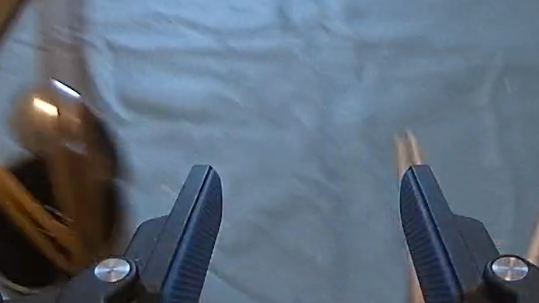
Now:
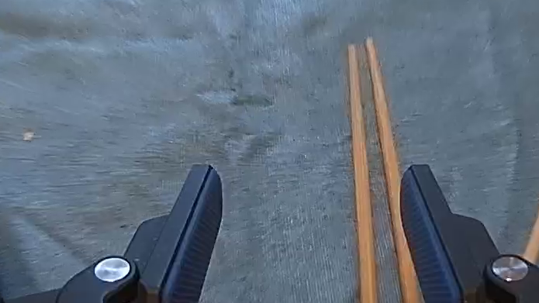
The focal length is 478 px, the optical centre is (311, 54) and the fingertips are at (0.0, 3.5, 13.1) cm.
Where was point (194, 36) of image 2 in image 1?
[288, 127]
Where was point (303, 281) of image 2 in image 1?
out of view
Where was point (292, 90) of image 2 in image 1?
[360, 168]
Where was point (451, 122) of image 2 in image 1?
[468, 190]
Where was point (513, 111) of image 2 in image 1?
[511, 183]
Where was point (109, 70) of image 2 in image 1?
[228, 150]
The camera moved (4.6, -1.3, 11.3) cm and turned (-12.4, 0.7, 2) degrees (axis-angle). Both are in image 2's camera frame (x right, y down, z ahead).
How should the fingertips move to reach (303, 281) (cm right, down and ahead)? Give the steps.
In image 1: out of view, so can't triangulate
Depth by eye ≈ 19.2 cm
Right of the camera ≈ -0.4 cm
Down from the camera ≈ 10.0 cm
From the fingertips = (right, down, depth) − fingertips = (-0.4, 10.0, 19.2) − (0.0, 3.5, 13.1) = (-0.4, 6.5, 6.1) cm
If I closed now, would that point be between the fingertips? no
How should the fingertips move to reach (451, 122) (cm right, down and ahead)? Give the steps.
In image 1: (468, 190)
Lens distortion: too large to triangulate
Depth by eye ≈ 25.4 cm
Right of the camera ≈ 7.7 cm
Down from the camera ≈ 3.8 cm
From the fingertips = (right, down, depth) − fingertips = (7.7, 3.8, 25.4) − (0.0, 3.5, 13.1) = (7.7, 0.3, 12.3) cm
If I closed now, would that point be between the fingertips? no
